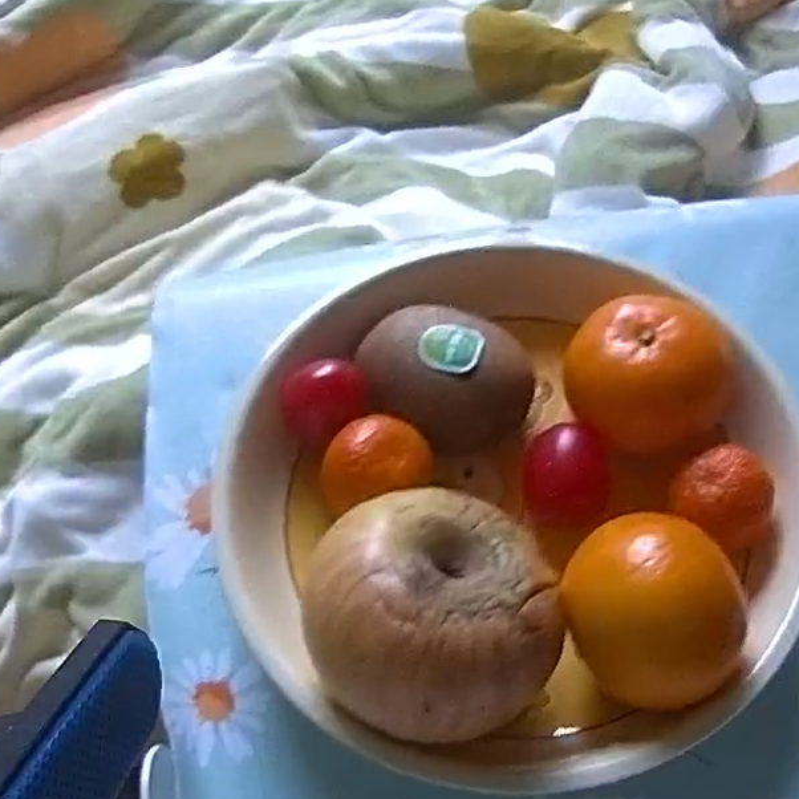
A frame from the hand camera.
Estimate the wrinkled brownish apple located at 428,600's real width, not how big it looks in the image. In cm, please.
About 6.7cm across.

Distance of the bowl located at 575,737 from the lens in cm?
About 23.1cm.

